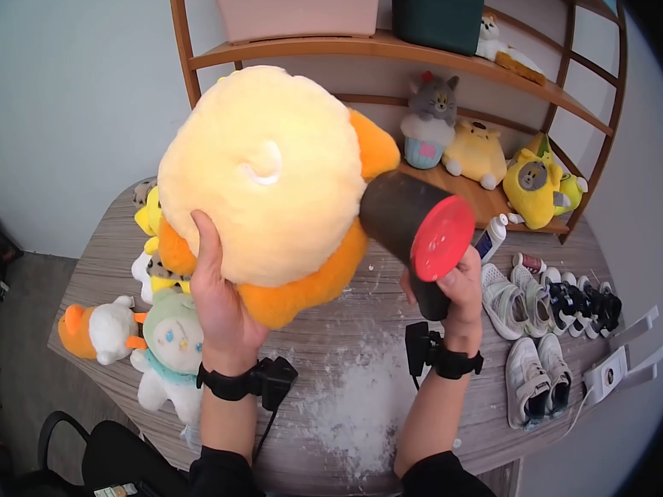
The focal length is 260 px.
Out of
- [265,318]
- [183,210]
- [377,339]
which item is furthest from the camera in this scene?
[377,339]

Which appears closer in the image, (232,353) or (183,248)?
(183,248)

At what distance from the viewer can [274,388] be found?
0.232 m

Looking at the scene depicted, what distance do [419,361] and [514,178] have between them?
1.863 feet

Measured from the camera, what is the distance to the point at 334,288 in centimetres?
21.4

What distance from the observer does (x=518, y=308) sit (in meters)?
0.444

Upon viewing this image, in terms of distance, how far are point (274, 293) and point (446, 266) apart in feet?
0.436

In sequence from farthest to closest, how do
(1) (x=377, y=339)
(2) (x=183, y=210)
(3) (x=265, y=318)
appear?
(1) (x=377, y=339), (3) (x=265, y=318), (2) (x=183, y=210)

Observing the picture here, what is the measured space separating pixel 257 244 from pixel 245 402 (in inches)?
7.92

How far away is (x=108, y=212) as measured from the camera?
2.185ft

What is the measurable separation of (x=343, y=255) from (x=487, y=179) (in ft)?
2.059

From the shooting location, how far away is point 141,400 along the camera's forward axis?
0.282 m

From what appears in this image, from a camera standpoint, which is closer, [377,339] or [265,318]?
[265,318]

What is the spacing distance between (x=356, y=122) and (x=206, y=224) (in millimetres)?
138

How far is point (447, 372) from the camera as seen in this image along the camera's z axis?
0.261 metres

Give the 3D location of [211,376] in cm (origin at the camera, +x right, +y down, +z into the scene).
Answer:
(-11.9, 13.3, 22.2)

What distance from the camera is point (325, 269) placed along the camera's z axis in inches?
8.03

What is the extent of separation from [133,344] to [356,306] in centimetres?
44.6

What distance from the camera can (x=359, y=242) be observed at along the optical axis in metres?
0.205

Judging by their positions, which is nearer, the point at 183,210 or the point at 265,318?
the point at 183,210

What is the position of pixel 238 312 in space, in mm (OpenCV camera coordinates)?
(-79, 55, 210)

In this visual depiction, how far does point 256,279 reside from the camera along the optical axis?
0.640 feet

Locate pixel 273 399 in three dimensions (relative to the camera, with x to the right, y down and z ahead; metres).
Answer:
(-0.057, 0.162, 0.241)
